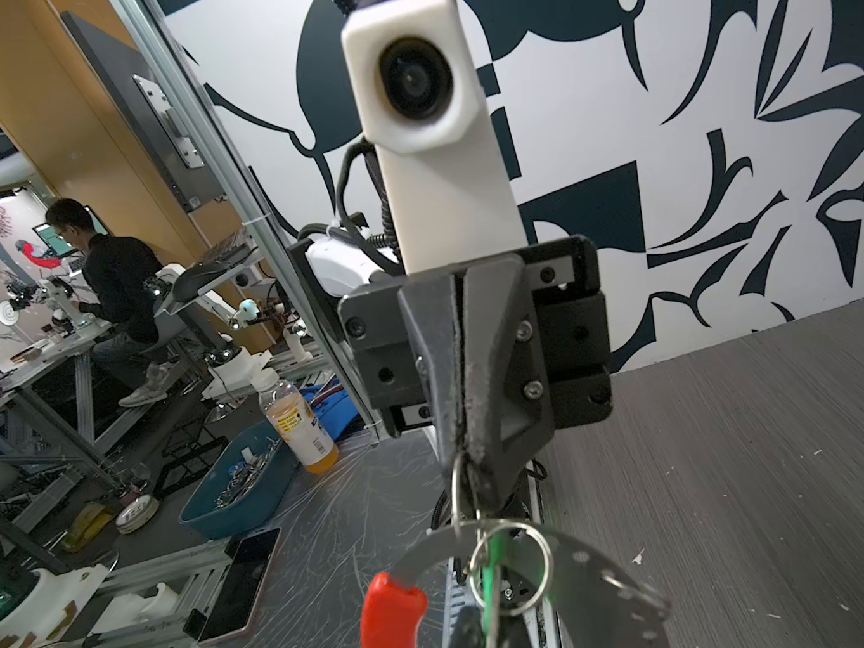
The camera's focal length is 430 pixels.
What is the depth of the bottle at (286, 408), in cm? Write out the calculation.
Actual span ≈ 19.6 cm
Edge pixels: (259, 373), (330, 467)
Span in pixels = √((330 - 259)² + (467 - 373)²) = 118 px
Distance from the camera = focal length · actual span / span in pixels = 430 · 19.6 / 118 = 71.4 cm
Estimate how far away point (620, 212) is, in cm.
66.1
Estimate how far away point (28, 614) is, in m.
0.636
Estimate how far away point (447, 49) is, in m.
0.113
